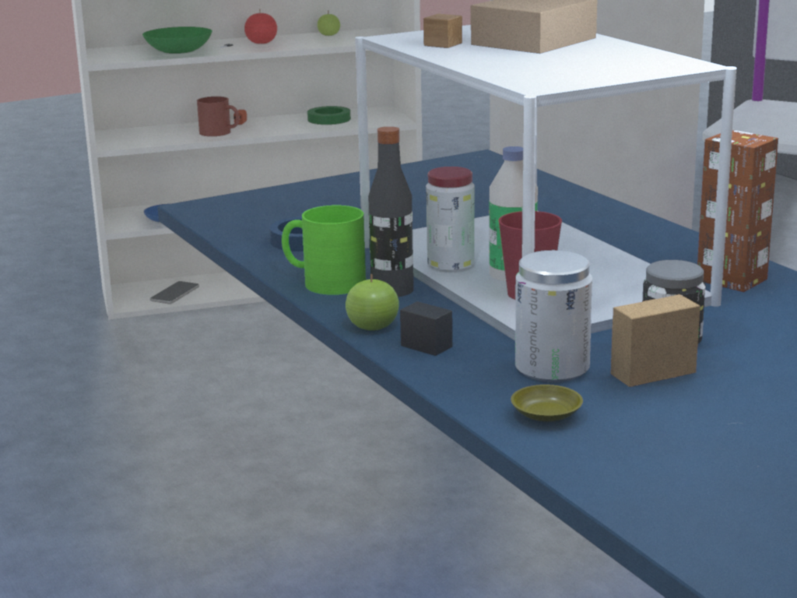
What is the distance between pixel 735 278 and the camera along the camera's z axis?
1883mm

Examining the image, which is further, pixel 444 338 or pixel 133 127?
pixel 133 127

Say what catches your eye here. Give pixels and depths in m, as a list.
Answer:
- box [741,209]: 1.847 m
- bottle [391,217]: 1.853 m

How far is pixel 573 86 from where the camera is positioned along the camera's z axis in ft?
5.401

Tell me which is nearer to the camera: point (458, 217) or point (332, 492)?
point (458, 217)

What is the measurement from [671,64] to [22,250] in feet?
8.993

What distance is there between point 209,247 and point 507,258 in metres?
0.543

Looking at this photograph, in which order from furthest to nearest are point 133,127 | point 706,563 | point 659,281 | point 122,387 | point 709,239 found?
point 133,127, point 122,387, point 709,239, point 659,281, point 706,563

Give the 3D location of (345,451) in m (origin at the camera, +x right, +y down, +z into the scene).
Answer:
(-0.108, 0.313, 2.813)

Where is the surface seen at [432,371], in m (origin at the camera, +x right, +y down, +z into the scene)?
(0.041, 0.087, 1.659)

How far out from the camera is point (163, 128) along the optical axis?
11.763ft

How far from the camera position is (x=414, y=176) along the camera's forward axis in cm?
246.0

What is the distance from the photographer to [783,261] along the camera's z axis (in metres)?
3.827

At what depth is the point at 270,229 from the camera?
2.114m

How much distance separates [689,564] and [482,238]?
2.987 feet

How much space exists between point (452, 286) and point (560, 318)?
1.079ft

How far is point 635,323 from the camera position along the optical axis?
1.575 meters

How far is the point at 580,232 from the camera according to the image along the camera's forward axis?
2.098 meters
